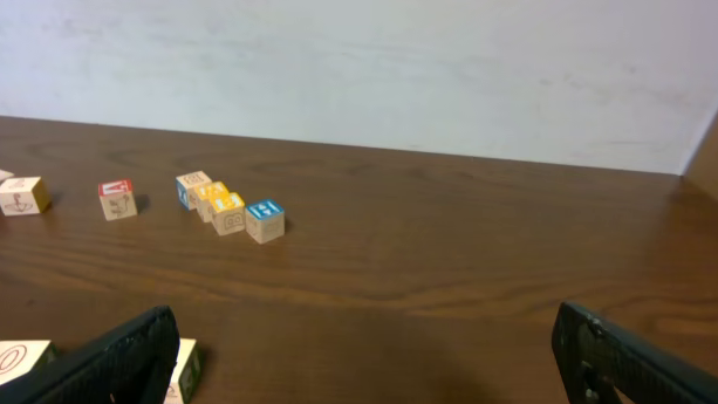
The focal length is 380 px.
Does pixel 490,56 fall at a range of less than 1000 mm from the camera? yes
Does pixel 652,185 fall at a range of less than 400 mm from the camera? no
Does pixel 11,245 fall at a range of less than 650 mm from the camera? yes
Does pixel 146,18 fall at a range of less than 1000 mm from the camera? yes
Does pixel 190,230 fall at a range of less than 800 mm from the camera? yes
